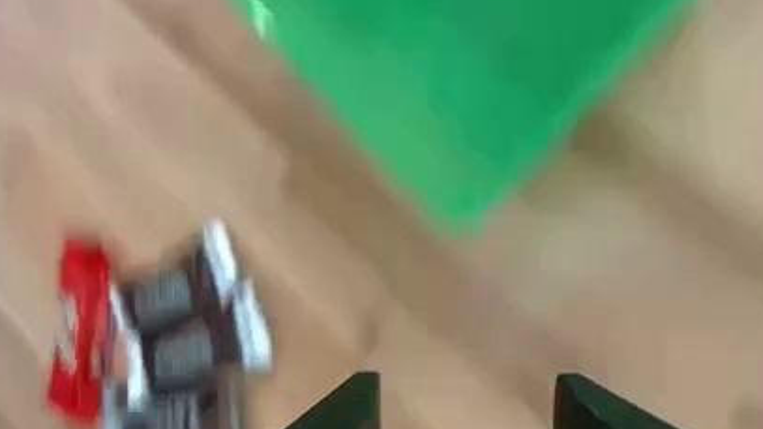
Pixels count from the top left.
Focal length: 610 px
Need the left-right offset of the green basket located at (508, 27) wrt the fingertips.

Right by 0.5 inches.

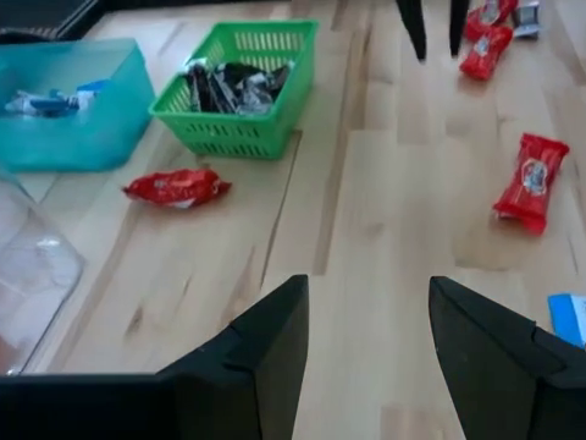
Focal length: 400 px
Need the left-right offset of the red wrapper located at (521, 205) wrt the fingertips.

Right by 4.8 inches.

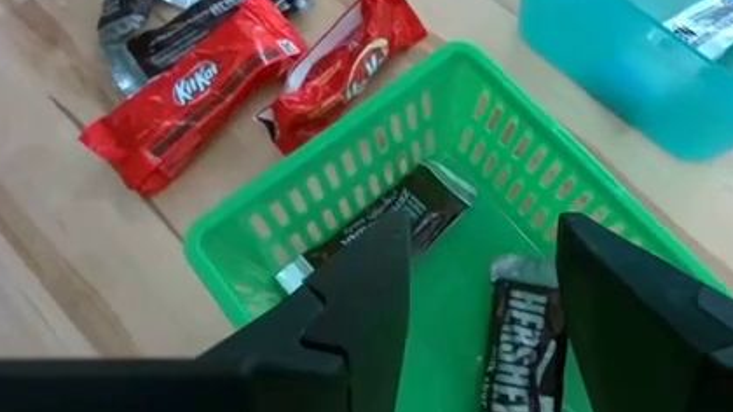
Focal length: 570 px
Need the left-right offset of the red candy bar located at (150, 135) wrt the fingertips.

Left by 4.9 inches.

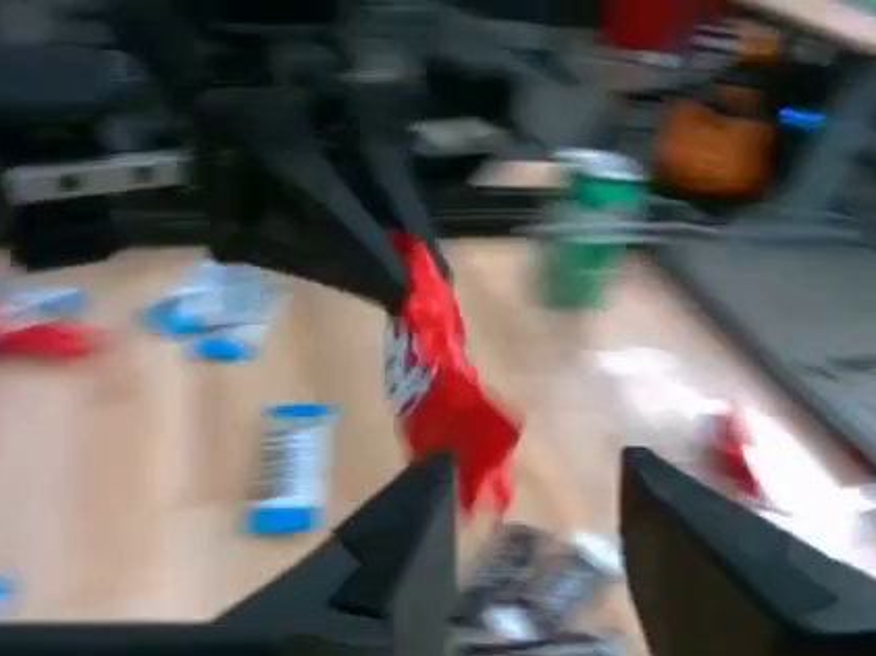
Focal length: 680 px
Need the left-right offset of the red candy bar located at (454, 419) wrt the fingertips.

Left by 0.8 inches.

